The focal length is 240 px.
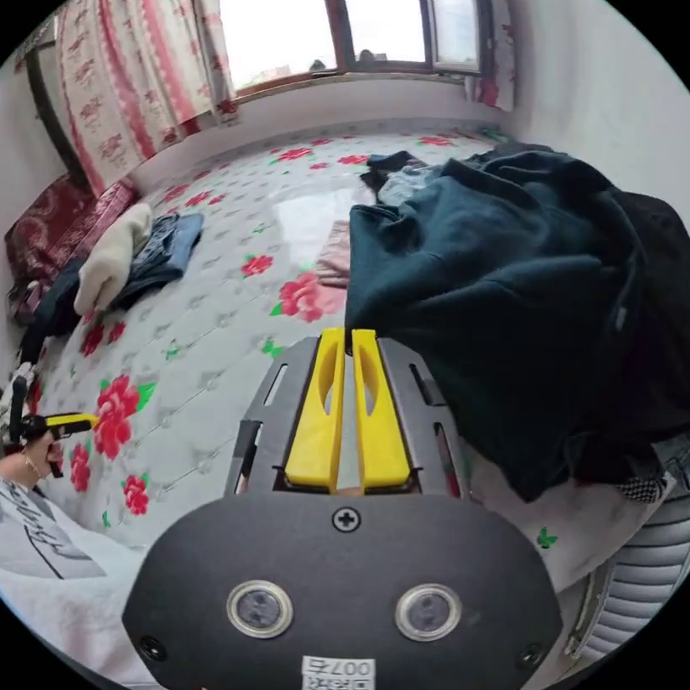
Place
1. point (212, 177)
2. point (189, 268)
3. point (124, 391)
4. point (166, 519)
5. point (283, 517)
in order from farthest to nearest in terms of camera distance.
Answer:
point (212, 177) > point (189, 268) > point (124, 391) > point (166, 519) > point (283, 517)

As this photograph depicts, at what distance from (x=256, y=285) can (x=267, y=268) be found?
0.214 ft

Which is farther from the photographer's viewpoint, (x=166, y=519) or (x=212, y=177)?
(x=212, y=177)

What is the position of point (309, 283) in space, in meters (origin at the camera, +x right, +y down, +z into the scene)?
(-0.086, -0.150, 0.567)

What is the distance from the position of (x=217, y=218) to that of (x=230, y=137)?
3.602 feet

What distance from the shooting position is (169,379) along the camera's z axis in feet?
1.545

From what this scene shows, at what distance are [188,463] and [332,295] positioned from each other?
47.3cm

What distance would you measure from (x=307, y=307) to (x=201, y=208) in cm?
90.2

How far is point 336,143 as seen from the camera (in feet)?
3.825

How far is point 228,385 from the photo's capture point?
0.452 meters

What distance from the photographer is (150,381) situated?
47.2 centimetres

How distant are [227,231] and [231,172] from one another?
0.785 meters

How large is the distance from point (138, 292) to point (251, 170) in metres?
0.940

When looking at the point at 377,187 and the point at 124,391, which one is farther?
the point at 377,187

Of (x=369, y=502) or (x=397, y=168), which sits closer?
(x=369, y=502)

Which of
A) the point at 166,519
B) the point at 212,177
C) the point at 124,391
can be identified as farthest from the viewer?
the point at 212,177

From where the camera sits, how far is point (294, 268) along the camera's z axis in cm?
60.1

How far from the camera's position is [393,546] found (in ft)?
0.134

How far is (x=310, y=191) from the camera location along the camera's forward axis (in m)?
0.827

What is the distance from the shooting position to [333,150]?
1.081 meters

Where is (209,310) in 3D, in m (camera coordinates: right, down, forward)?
(-0.355, -0.088, 0.562)

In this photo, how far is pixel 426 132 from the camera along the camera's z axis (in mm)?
1244

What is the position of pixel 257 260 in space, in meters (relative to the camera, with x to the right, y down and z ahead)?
(-0.252, -0.244, 0.639)
